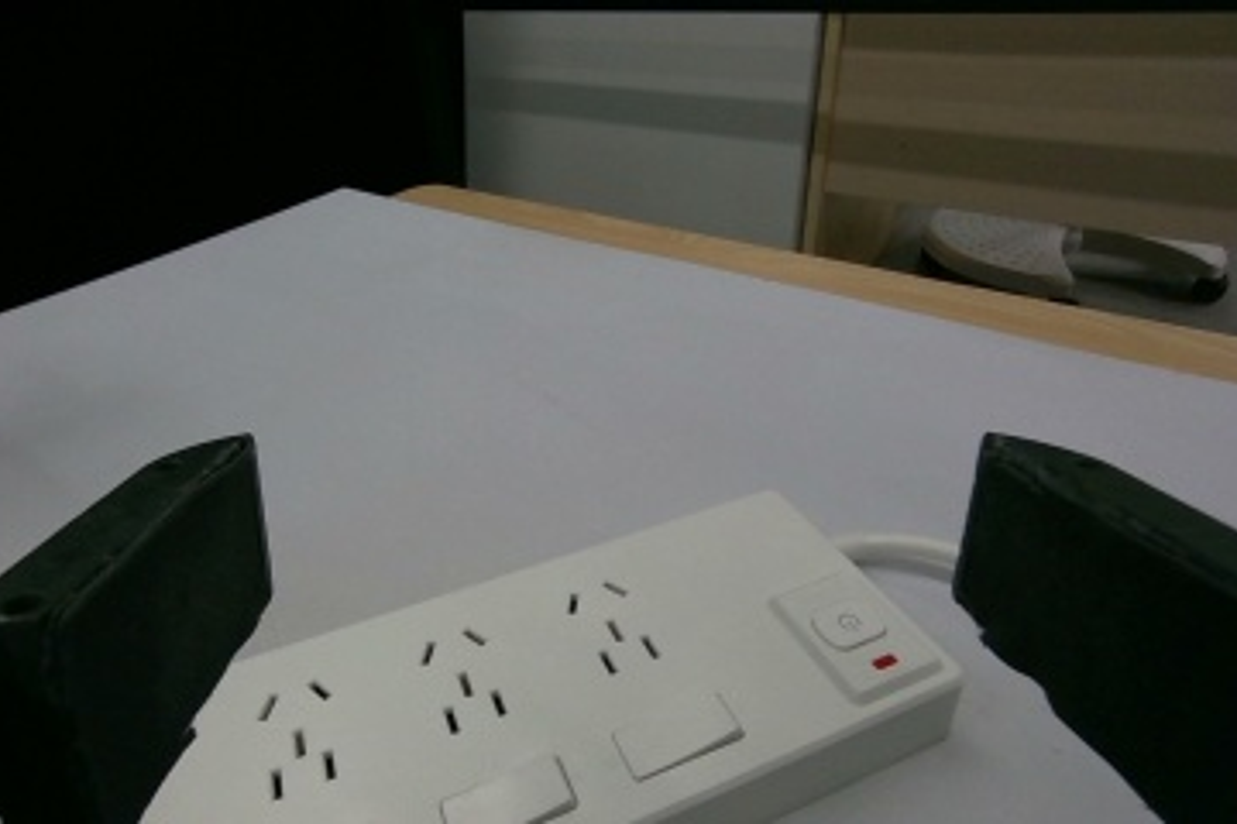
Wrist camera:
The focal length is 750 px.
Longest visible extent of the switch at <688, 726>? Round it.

0.03 m or so.

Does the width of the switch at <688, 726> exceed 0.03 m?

No

